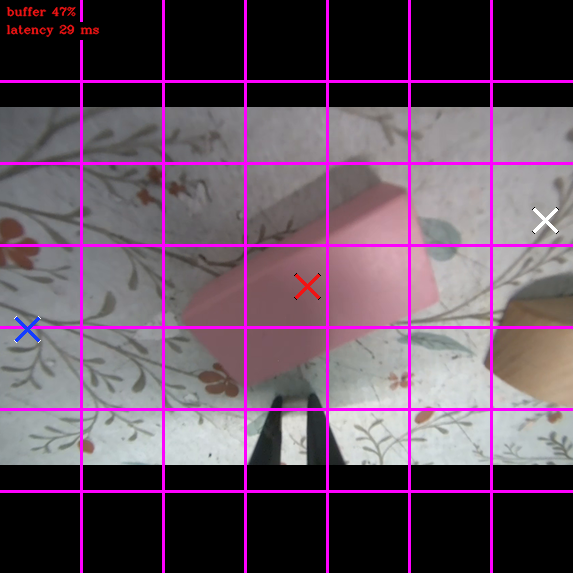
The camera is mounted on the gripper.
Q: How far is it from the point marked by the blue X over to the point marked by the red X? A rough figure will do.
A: Around 10 cm.
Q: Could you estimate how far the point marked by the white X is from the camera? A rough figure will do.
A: Around 6 cm.
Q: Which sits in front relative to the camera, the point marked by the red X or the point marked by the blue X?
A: The point marked by the red X.
